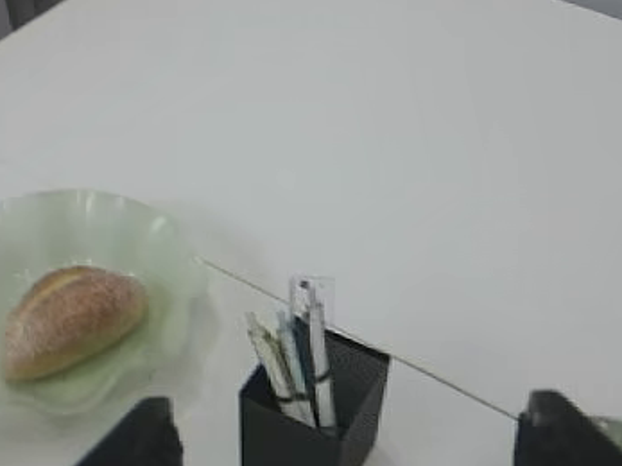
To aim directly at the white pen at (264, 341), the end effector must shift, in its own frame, down.
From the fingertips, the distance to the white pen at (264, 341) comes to 426 mm.
